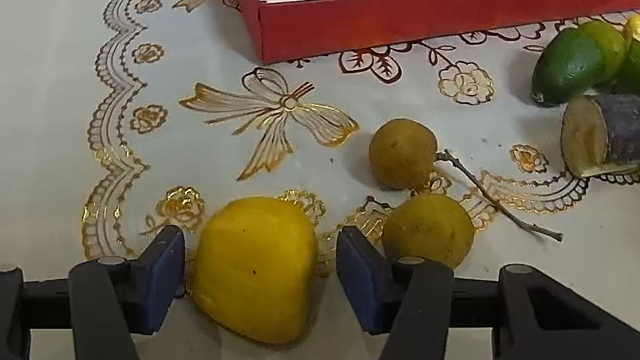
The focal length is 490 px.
estimated width of the yellow chunk at (255, 258): 0.037 metres.
far object the twig at (445, 154) vs the yellow chunk at (255, 258): The twig.
Euclidean the small yellow-brown round fruit at (401, 154)–the yellow chunk at (255, 258): 0.069 metres.
the small yellow-brown round fruit at (401, 154) camera range: 0.175 metres.
